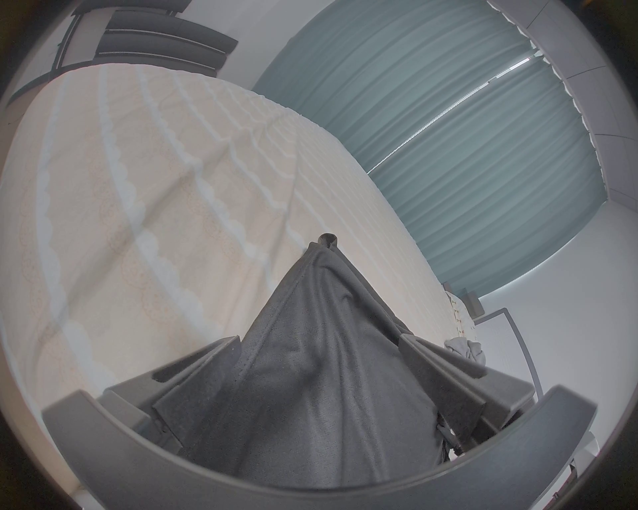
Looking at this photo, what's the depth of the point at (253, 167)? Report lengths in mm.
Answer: 224 millimetres.
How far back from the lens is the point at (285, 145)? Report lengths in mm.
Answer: 346 millimetres.
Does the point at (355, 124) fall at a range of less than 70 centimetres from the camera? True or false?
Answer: False.
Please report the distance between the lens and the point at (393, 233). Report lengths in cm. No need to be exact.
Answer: 67 centimetres.
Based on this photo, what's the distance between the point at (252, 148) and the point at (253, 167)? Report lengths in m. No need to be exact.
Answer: 0.06 metres.
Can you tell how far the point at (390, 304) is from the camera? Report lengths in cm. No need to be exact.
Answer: 32 centimetres.
